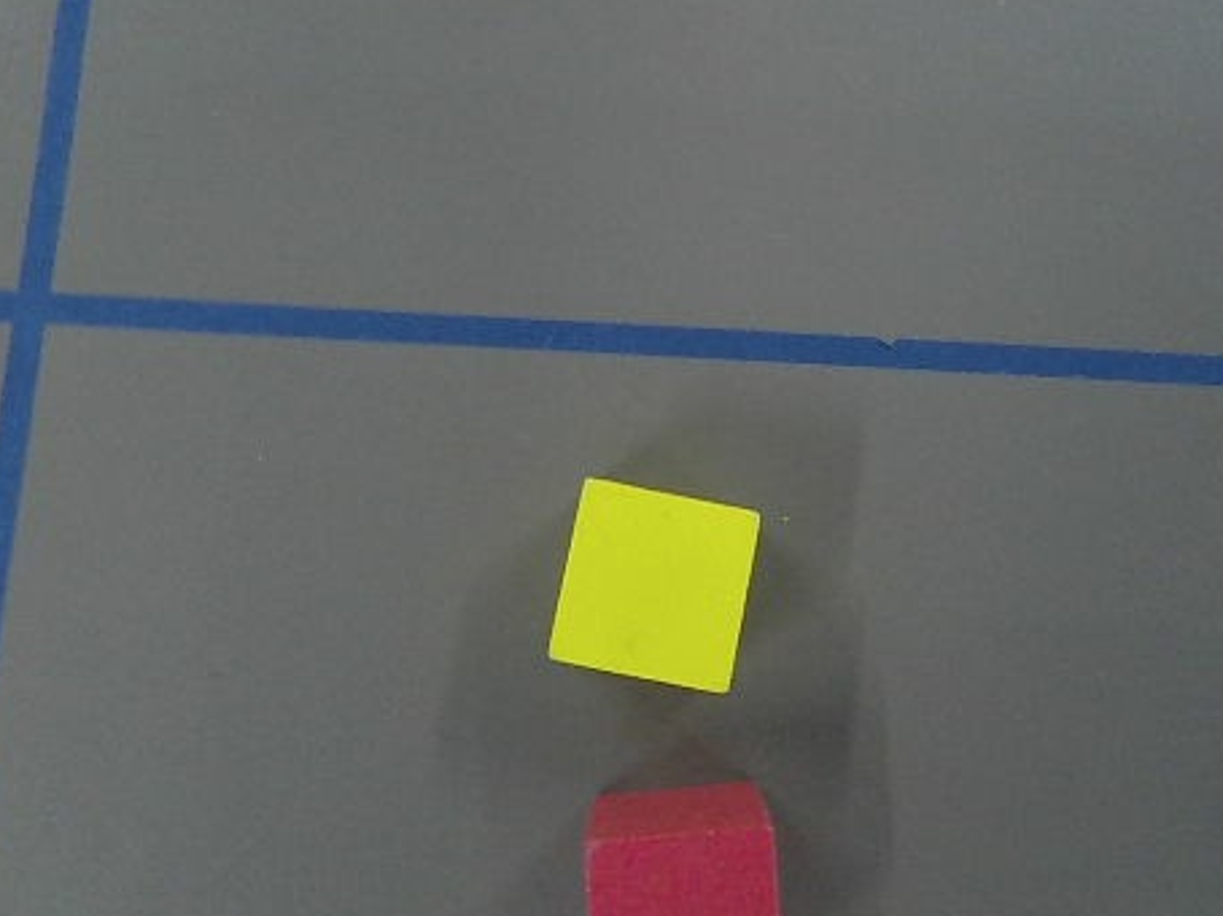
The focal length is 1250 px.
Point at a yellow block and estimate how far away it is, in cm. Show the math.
Position in the image: (658, 564)
Edges: (567, 568), (744, 603)
Size in pixels = √((744 - 567)² + (603 - 568)²) = 180 px
True size ≈ 5.1 cm
Distance from the camera = focal length × true size / size in pixels = 1250 × 5.1 / 180 = 35.4 cm
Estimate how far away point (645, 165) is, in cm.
42.0
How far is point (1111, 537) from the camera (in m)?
0.410
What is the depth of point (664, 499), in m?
0.353
